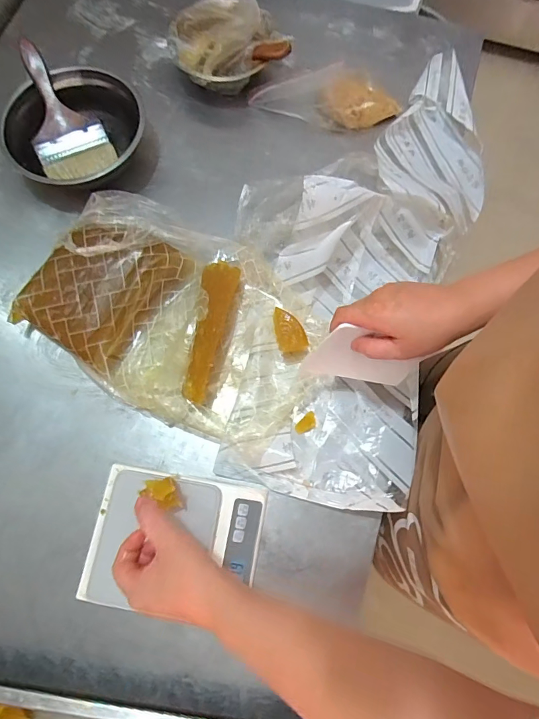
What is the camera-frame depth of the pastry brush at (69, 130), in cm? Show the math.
Edges: (21, 39), (90, 177)
Real size across the view ≈ 22.6 cm
Size in the image = sqrt((90 - 21)^2 + (177 - 39)^2) = 154 px
Focal length ≈ 410 px
Depth = focal length * real size / size in the image = 410 * 22.6 / 154 = 60.2 cm
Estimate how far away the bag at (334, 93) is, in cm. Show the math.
Edges: (249, 99), (400, 112)
Real size across the view ≈ 23.2 cm
Size in the image = sqrt((400 - 249)^2 + (112 - 99)^2) = 152 px
Depth = focal length * real size / size in the image = 410 * 23.2 / 152 = 62.6 cm
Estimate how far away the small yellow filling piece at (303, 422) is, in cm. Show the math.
Edges: (296, 432), (314, 414)
Real size across the view ≈ 3.3 cm
Size in the image = sqrt((314 - 296)^2 + (432 - 414)^2) = 25 px
Depth = focal length * real size / size in the image = 410 * 3.3 / 25 = 54.1 cm
